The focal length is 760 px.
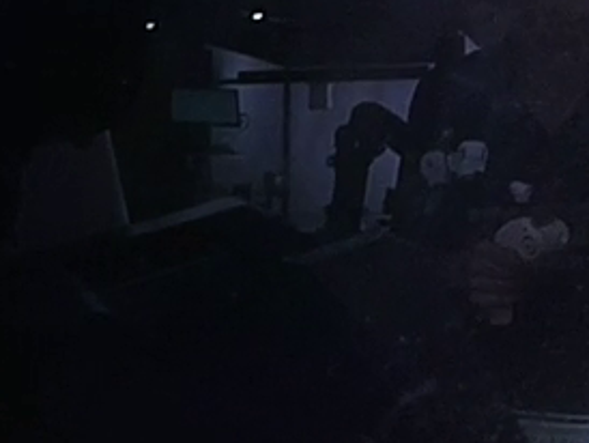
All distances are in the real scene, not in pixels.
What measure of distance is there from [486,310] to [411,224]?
11 millimetres

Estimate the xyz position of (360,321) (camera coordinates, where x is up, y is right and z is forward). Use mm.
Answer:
(-8, 5, 58)

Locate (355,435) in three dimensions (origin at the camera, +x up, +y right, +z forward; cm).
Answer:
(-1.8, 0.5, 6.2)

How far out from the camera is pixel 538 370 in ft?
0.206

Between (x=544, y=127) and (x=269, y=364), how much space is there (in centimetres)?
2.7

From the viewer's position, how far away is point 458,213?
0.184 feet

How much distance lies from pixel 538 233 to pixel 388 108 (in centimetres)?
1.7

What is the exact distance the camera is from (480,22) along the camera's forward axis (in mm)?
51

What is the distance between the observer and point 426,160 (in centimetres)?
5.4

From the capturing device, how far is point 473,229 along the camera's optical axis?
5.7cm

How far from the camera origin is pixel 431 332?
60mm

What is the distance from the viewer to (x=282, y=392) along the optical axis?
0.195 ft

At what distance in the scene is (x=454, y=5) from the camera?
0.050 m

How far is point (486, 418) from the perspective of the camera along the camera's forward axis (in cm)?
6.4

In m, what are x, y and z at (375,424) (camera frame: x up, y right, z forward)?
(-0.017, 0.007, 0.062)

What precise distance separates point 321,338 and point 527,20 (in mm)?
28
